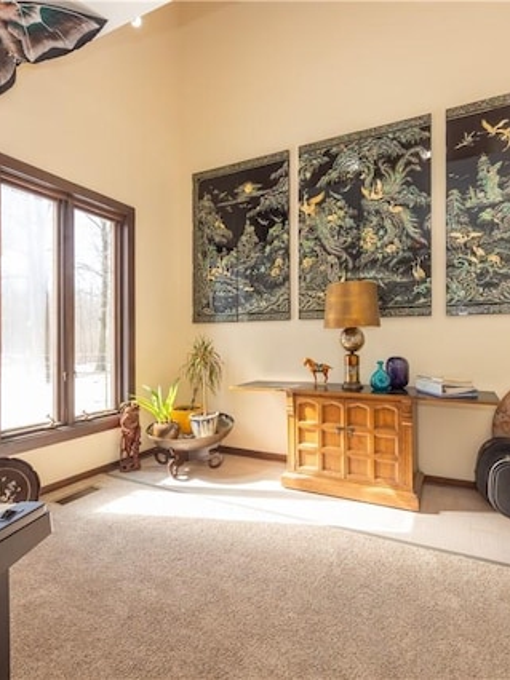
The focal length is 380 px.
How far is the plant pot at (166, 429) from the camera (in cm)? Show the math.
Endpoints: (148, 430), (180, 430)
Physical span ≈ 28.3 cm
Span in the image = 180 - 148 = 32 px
Distance from the camera = focal length · physical span / span in the image = 380 · 28.3 / 32 = 336.1 cm
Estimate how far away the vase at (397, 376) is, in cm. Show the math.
Endpoints: (397, 356), (397, 391)
Physical span ≈ 27.9 cm
Span in the image = 391 - 356 = 35 px
Distance from the camera = focal length · physical span / span in the image = 380 · 27.9 / 35 = 302.9 cm
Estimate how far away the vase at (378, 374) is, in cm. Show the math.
Endpoints: (378, 360), (380, 393)
Physical span ≈ 25.5 cm
Span in the image = √((380 - 378)² + (393 - 360)²) = 33 px
Distance from the camera = focal length · physical span / span in the image = 380 · 25.5 / 33 = 293.6 cm
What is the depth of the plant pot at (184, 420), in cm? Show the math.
Endpoints: (186, 405), (186, 434)
Physical span ≈ 28.7 cm
Span in the image = 434 - 405 = 29 px
Distance from the camera = focal length · physical span / span in the image = 380 · 28.7 / 29 = 376.1 cm
